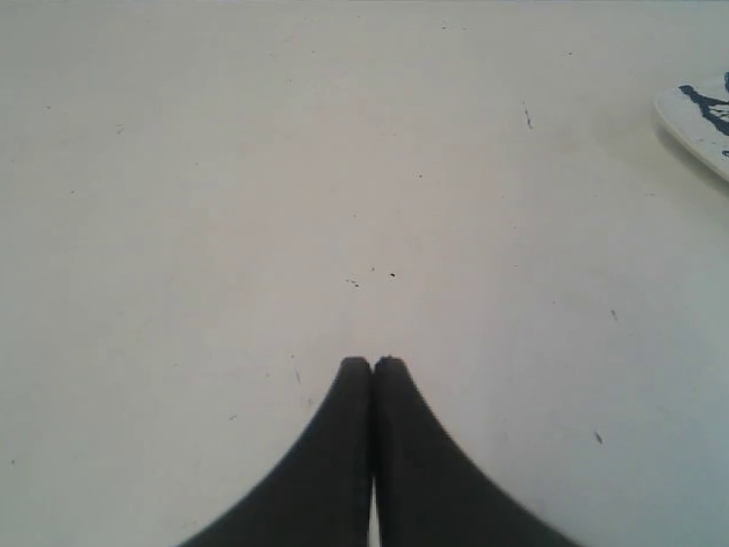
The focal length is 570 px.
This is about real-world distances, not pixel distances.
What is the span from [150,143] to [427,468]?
1.347 ft

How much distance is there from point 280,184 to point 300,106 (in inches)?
4.19

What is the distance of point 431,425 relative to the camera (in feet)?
0.290

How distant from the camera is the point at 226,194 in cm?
38.4

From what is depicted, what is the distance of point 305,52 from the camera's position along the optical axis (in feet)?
1.752

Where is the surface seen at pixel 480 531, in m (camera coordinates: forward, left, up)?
(0.064, -0.013, -0.028)

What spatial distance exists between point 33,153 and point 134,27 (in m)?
0.227

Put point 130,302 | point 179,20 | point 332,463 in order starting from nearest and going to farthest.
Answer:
point 332,463 < point 130,302 < point 179,20

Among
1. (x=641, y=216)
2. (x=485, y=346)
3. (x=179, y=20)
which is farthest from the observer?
(x=179, y=20)

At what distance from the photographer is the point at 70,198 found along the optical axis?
0.384m

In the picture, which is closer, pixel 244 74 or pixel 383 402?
pixel 383 402

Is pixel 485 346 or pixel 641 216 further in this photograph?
pixel 641 216

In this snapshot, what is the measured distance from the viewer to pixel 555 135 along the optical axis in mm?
429

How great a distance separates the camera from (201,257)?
0.341m

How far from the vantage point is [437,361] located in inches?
11.14

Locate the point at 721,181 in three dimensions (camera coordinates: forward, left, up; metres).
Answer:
(0.383, -0.238, 0.061)

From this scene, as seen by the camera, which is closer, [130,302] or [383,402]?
[383,402]

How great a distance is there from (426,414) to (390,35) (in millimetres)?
534

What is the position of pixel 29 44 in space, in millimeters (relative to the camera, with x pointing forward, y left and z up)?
(554, 327, 223)

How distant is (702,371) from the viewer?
0.277m

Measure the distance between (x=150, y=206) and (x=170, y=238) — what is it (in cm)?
3.8

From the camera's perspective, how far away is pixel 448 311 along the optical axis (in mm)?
306

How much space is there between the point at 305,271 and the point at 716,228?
0.826ft
